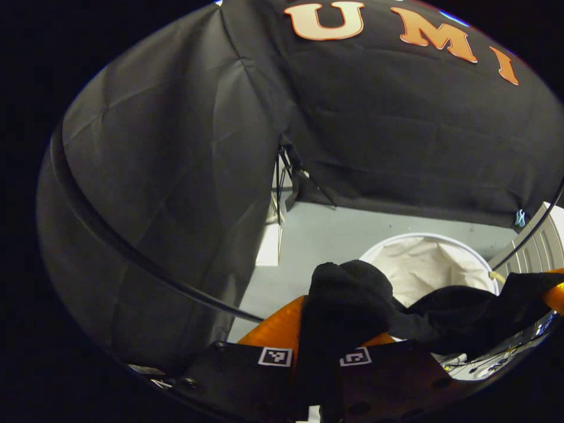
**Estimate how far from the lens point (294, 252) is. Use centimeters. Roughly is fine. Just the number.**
98

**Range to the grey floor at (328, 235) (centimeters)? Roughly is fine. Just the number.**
101

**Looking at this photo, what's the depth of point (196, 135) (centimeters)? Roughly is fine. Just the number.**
58

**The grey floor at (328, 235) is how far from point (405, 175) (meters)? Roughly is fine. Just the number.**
0.57

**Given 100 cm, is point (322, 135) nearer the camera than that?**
yes

